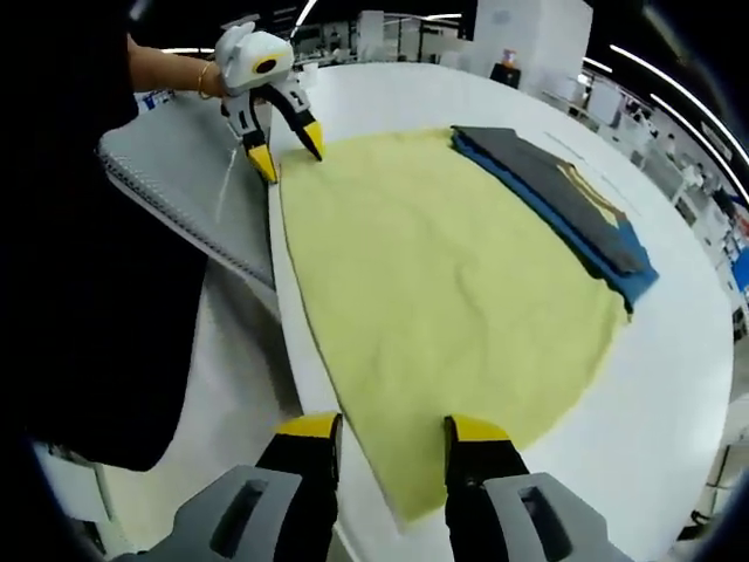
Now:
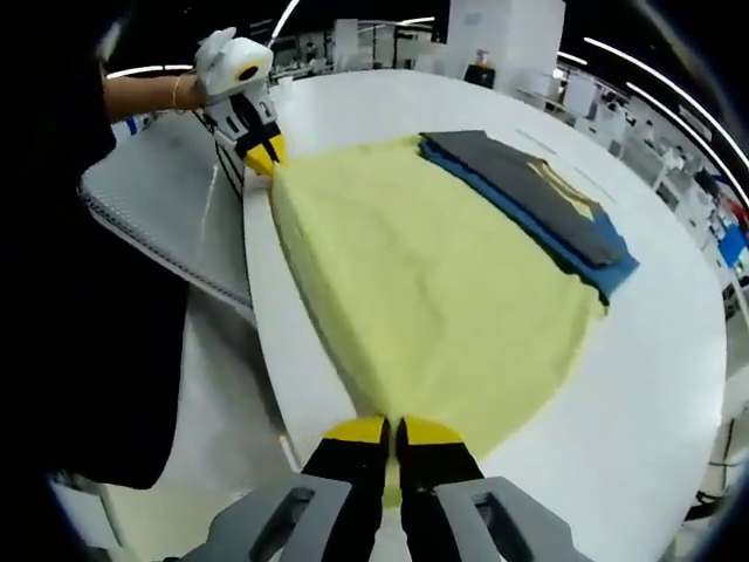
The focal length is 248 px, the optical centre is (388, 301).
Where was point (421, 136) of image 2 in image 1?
[454, 129]
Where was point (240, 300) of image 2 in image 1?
[261, 279]
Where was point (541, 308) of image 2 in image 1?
[572, 310]
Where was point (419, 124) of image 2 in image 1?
[449, 118]
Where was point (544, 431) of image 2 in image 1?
[570, 434]
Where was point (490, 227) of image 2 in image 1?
[524, 225]
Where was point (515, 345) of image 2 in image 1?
[547, 346]
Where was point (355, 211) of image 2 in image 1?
[388, 197]
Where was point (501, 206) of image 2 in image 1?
[533, 206]
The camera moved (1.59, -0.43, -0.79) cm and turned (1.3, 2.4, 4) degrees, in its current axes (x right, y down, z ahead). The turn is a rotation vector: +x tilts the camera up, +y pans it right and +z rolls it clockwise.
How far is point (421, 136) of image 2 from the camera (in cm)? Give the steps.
Match in image 1: (454, 129)
Lens distortion: too large to triangulate
Estimated depth ≈ 30.5 cm
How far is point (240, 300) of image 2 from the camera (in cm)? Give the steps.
Match in image 1: (261, 279)
Lens distortion: too large to triangulate
Estimated depth ≈ 17.4 cm
